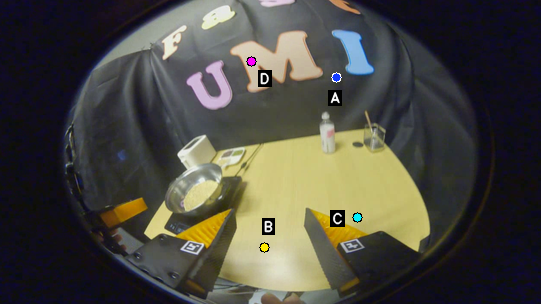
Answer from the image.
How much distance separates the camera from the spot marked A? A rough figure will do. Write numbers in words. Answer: four hundred ninety-eight millimetres
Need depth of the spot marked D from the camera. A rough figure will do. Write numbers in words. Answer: five hundred seventeen millimetres
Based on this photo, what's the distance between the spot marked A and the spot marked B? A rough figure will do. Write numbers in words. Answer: seven hundred eighty-nine millimetres
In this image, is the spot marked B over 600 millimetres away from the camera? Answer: no
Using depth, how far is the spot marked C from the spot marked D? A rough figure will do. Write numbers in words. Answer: eight hundred one millimetres
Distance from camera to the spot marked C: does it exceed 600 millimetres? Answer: no
